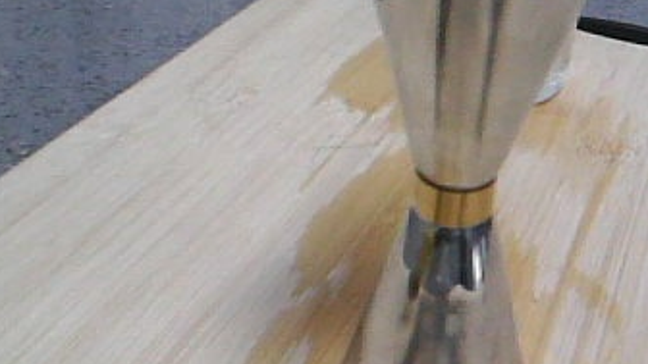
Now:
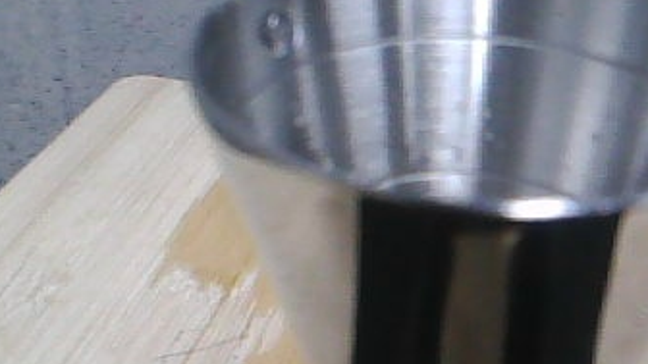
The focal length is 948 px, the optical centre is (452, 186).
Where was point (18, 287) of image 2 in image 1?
[219, 93]
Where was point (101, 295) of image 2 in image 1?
[277, 106]
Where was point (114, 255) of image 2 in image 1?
[288, 82]
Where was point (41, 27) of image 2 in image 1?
out of view
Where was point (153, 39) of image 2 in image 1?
out of view
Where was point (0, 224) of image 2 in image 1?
[209, 53]
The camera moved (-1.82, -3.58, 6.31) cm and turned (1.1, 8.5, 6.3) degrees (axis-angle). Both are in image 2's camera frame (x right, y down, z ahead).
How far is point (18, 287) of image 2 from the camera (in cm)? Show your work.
In image 1: (219, 93)
Lens distortion: small
Corrected for the turn = (219, 93) rotated by (-1.1, -8.5, -6.3) degrees = (55, 142)
Parallax in y = 142 - 287 = -145 px
Pixels from centre = 142 - 186 = -44 px
Depth = (focal length × move down - pixels from centre × move ahead) / parallax = (948 × (-3.58) - (-44) × 6.31) / (-145) = (-3393.84 - (-277.64)) / (-145) = -3116.2 / (-145) = 21.5 cm
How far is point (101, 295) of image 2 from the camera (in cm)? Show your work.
In image 1: (277, 106)
Lens distortion: small
Corrected for the turn = (277, 106) rotated by (-1.1, -8.5, -6.3) degrees = (120, 150)
Parallax in y = 150 - 295 = -145 px
Pixels from centre = 150 - 186 = -36 px
Depth = (focal length × move down - pixels from centre × move ahead) / parallax = (948 × (-3.58) - (-36) × 6.31) / (-145) = (-3393.84 - (-227.16)) / (-145) = -3166.68 / (-145) = 21.8 cm
